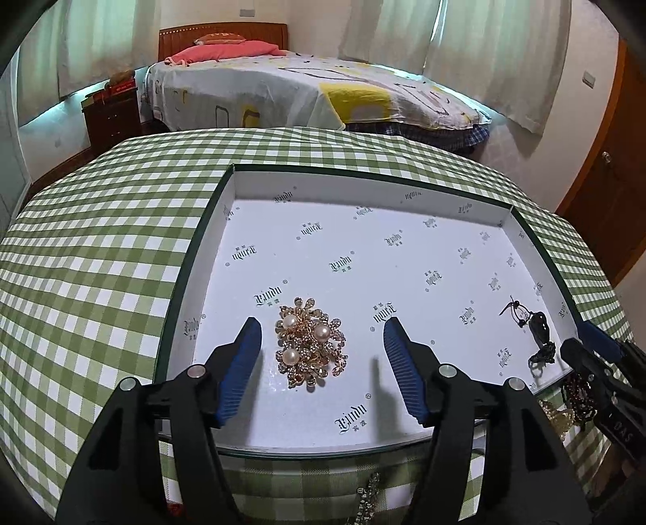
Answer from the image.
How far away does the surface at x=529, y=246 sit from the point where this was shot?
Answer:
Measured from the camera, the surface at x=529, y=246 is 0.217 meters away.
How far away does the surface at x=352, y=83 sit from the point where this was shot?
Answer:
Measured from the camera, the surface at x=352, y=83 is 0.465 meters away.
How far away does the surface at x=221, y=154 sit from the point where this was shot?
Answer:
Measured from the camera, the surface at x=221, y=154 is 0.281 meters away.
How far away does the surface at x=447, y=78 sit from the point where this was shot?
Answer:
Measured from the camera, the surface at x=447, y=78 is 1.150 meters away.
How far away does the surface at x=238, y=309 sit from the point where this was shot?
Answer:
Measured from the camera, the surface at x=238, y=309 is 0.148 meters away.
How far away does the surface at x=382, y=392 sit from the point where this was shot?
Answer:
Measured from the camera, the surface at x=382, y=392 is 0.125 meters away.
